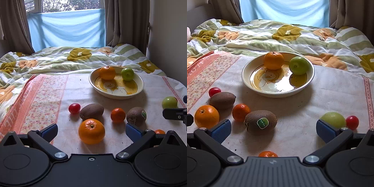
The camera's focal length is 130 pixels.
Input: How far into the scene is the point at [208, 131], counting from the camera? Report lengths in millimeters. Don't use digits.
Output: Ninety millimetres
Input: How far off is the bowl at [310, 79] from whoever took this picture? Report lengths in millimeters. Don't use digits.
Output: Three hundred nineteen millimetres
Input: I need to know if the point at [243, 30] is closer than 500 millimetres to the camera. Yes or no?
Output: No
Input: Give me the range from the camera to the point at [278, 89]. Report lengths in millimeters. Don't use digits.
Output: Three hundred forty millimetres
Input: I'm trying to tell which is farther from the camera, the point at [277, 21] or the point at [191, 112].
Output: The point at [277, 21]
